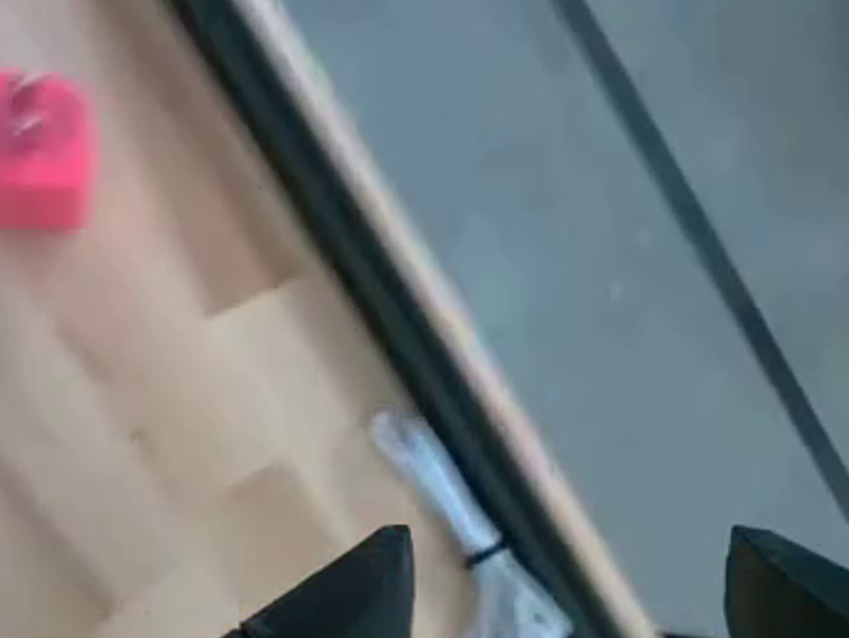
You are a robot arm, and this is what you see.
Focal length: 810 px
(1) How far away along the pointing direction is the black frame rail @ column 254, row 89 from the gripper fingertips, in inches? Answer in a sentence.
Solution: Along the gripper's pointing direction, the black frame rail @ column 254, row 89 lies ahead of the fingertips by 8.7in.
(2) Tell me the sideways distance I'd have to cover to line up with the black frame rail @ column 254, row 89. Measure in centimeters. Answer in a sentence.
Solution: I need to move sideways to line up with the black frame rail @ column 254, row 89, and the move is 10.5cm left.
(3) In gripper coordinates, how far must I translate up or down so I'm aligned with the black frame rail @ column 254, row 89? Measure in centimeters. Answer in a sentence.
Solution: The TCP, moving up or down in the gripper frame to center on the black frame rail @ column 254, row 89, needs to go 6.9cm up.
